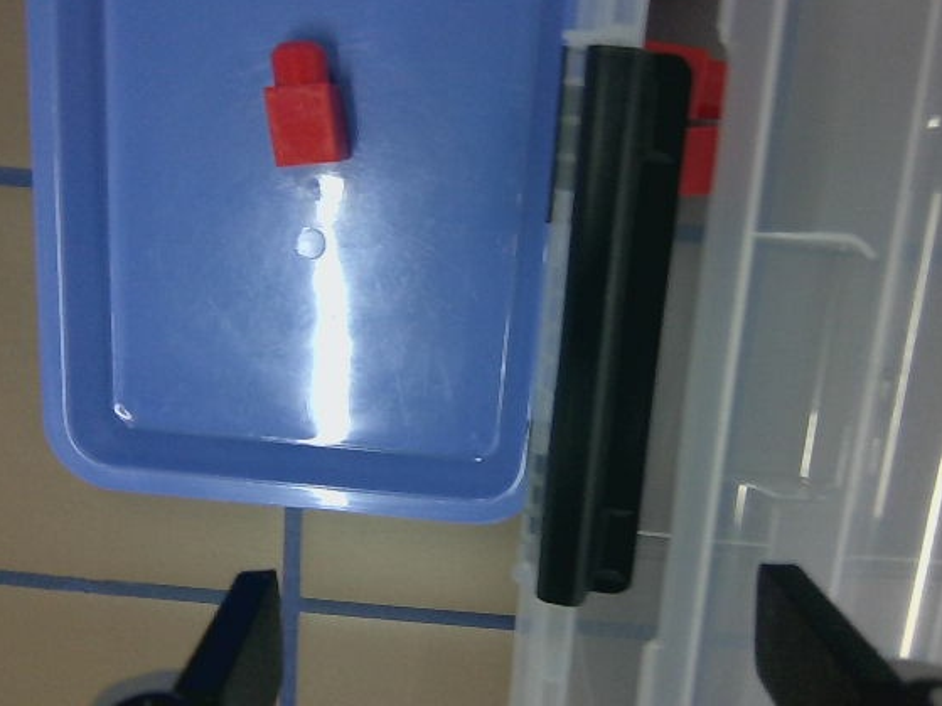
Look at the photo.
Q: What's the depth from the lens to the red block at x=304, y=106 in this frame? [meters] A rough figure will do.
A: That's 0.37 meters.
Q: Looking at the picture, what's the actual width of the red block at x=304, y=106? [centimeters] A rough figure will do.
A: 3 centimeters or so.
